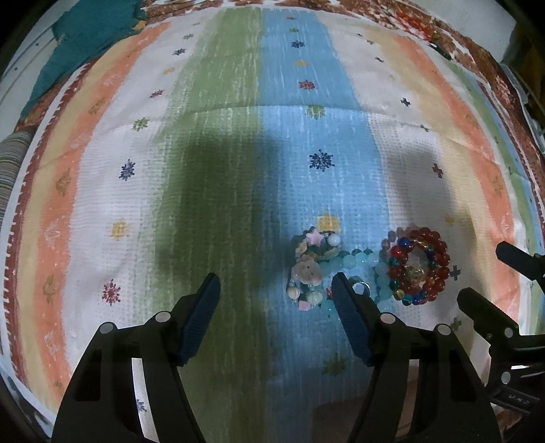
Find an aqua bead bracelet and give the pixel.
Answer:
(354, 258)

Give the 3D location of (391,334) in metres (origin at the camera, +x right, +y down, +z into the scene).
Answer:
(0.044, 0.042, 0.064)

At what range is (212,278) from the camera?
10.8 cm

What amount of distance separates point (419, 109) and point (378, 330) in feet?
0.968

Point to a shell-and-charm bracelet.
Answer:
(308,269)

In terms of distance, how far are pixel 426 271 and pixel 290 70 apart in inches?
10.78

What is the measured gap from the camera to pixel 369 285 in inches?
6.00

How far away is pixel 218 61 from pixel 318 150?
0.197 metres

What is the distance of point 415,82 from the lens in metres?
0.230

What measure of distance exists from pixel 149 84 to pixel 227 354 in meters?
0.325

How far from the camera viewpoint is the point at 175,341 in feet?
0.209

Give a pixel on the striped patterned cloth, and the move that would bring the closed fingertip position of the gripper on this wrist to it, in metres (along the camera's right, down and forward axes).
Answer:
(238, 153), offset (-0.033, -0.098, 0.045)

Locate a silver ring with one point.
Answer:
(358, 282)

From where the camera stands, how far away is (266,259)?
0.153m

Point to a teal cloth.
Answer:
[89, 37]

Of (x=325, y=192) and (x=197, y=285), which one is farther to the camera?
(x=325, y=192)

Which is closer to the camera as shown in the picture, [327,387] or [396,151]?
[327,387]

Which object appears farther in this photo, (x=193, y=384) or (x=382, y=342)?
(x=193, y=384)

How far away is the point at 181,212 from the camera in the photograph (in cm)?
15.7

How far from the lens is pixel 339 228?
164 millimetres

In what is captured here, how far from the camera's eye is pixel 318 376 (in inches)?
5.13

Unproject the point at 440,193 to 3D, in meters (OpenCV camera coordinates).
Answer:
(0.179, -0.034, 0.175)
